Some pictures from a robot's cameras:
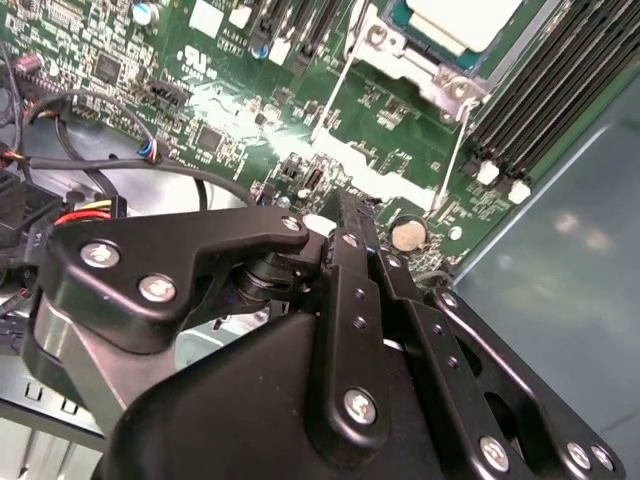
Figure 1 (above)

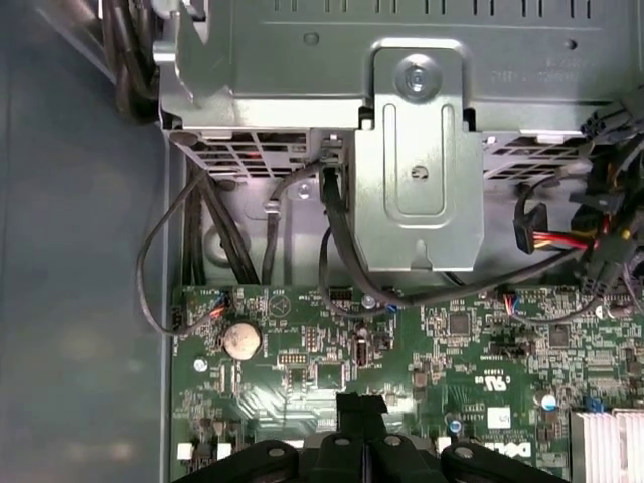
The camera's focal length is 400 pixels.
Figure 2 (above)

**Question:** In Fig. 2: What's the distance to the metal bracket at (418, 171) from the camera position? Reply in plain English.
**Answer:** Maybe 5.8 inches.

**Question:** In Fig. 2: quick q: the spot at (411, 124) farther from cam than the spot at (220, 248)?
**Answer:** No.

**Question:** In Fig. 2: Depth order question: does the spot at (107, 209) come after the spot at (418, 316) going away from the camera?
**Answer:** No.

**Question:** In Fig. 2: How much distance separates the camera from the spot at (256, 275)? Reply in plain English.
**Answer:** Estimated at 9.4 inches.

